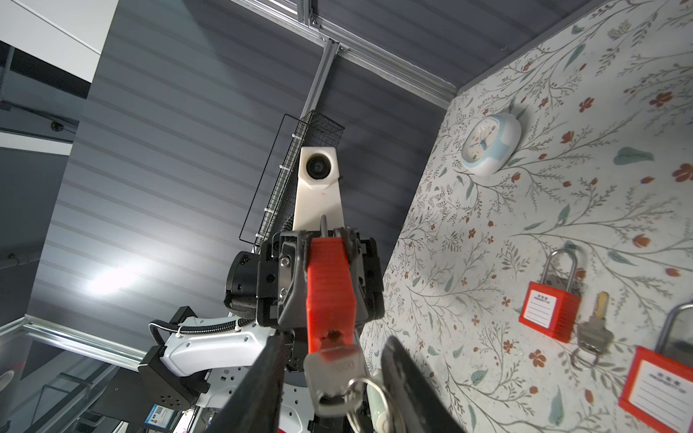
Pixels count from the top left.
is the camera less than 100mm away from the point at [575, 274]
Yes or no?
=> no
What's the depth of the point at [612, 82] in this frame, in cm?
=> I'd say 28.2cm.
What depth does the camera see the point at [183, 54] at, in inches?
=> Estimated at 26.0in.
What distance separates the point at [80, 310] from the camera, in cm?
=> It's 69.5cm away.
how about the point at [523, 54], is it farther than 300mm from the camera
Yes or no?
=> yes
